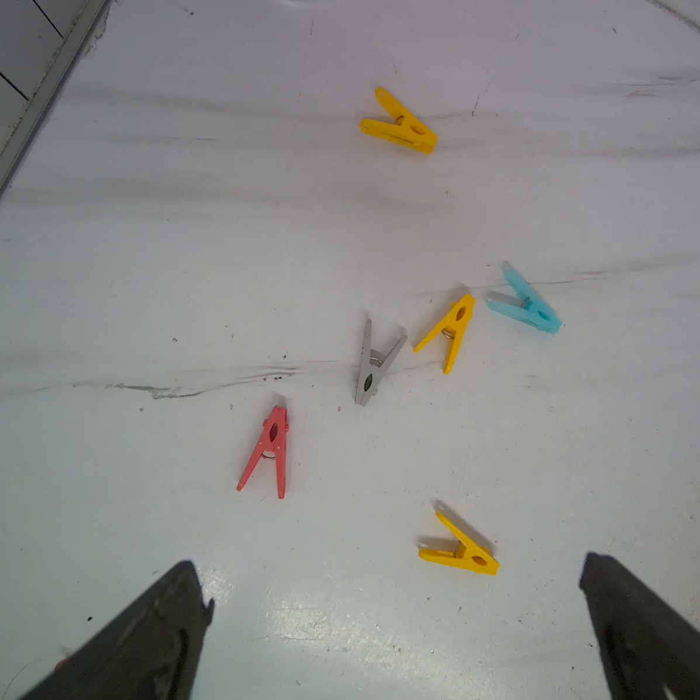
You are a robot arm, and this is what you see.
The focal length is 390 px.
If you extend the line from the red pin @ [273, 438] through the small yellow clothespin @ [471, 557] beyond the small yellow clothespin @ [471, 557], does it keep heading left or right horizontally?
right
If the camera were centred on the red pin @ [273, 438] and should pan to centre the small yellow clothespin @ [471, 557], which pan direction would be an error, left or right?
left
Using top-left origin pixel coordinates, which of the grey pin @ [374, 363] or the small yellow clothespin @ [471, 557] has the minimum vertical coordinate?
the grey pin
